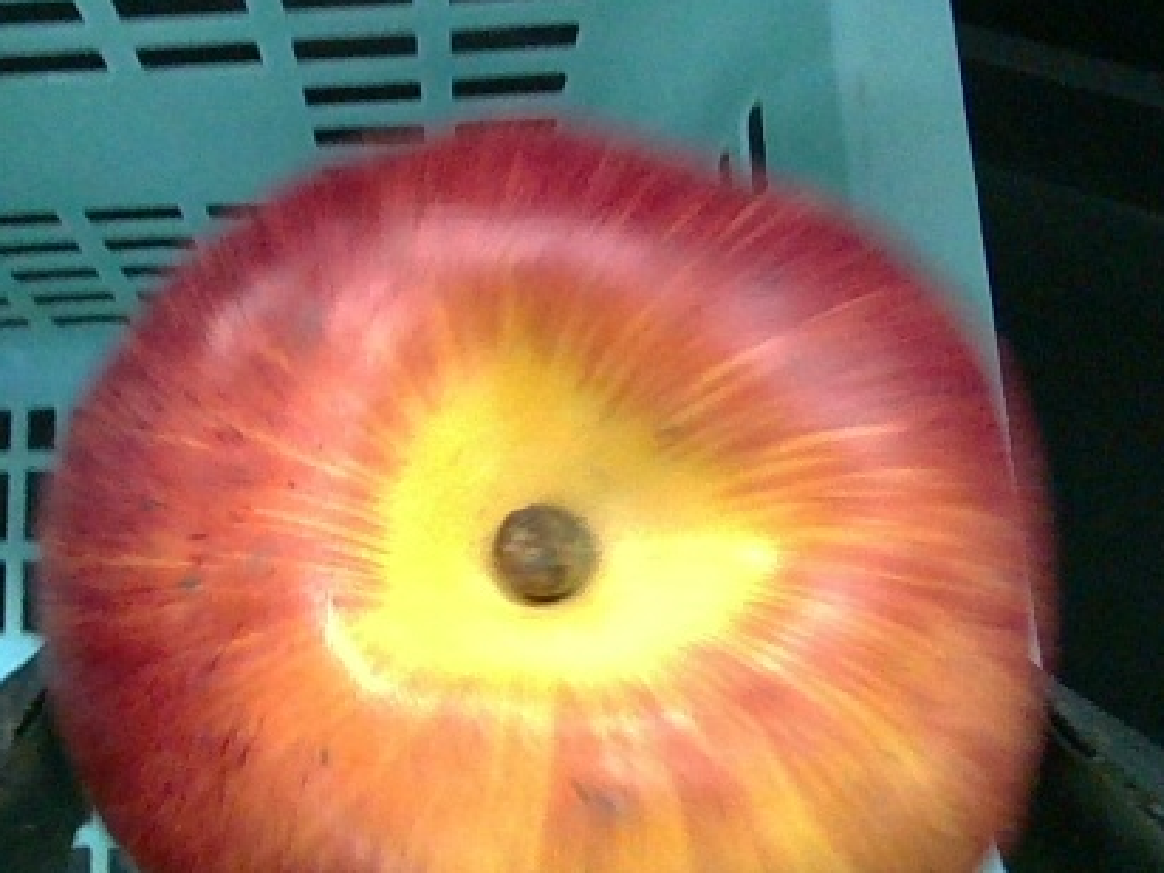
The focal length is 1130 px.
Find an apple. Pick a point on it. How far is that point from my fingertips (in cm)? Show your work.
Where the fingertips would meet: pixel (524, 687), depth ≈ 10.0 cm
Apple: pixel (535, 594), depth ≈ 7.4 cm
Ahead = object depth − fingertip depth = 7.4 − 10.0 = -2.6 cm
Right of the fingertips ≈ -0.1 cm
Down from the fingertips ≈ -1.2 cm
Straight-line distance = √(ahead² + right² + down²) = √((-2.6)² + (-0.1)² + (-1.2)²) = 2.9 cm
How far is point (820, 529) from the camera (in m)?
0.073
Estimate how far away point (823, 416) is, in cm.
7.2
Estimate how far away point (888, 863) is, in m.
0.070
